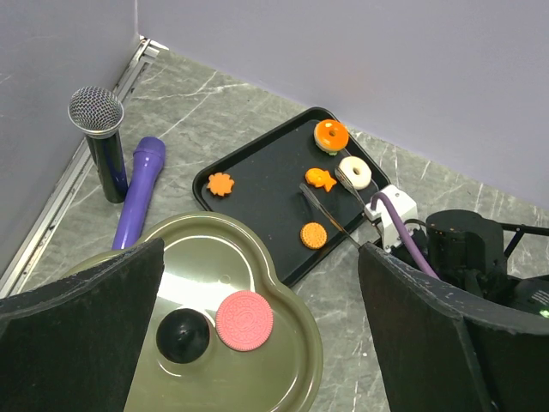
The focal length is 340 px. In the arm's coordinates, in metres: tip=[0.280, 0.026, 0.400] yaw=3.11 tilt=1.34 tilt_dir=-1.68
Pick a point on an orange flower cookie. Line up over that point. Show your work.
Orange flower cookie: pixel (220, 184)
Where the gripper would land: (213, 300)
Gap right in the image ≈ 0.028 m
Gap up in the image ≈ 0.232 m
Image right, in the arm's axes = (cos(yaw), sin(yaw)) = (cos(3.11), sin(3.11)) = (-1.000, 0.032)
Image up, in the arm's axes = (-sin(yaw), cos(yaw)) = (-0.032, -1.000)
Move = gap right · image right + gap up · image up = 0.028 · (-1.000, 0.032) + 0.232 · (-0.032, -1.000) = (-0.035, -0.231) m
Target = tip + move = (0.280, 0.026) + (-0.035, -0.231) = (0.245, -0.205) m
Length of the move = √((-0.035)² + (-0.231)²) = 0.234 m
Lined up already (within 0.02 m)? 0.234 ≥ 0.02, so no
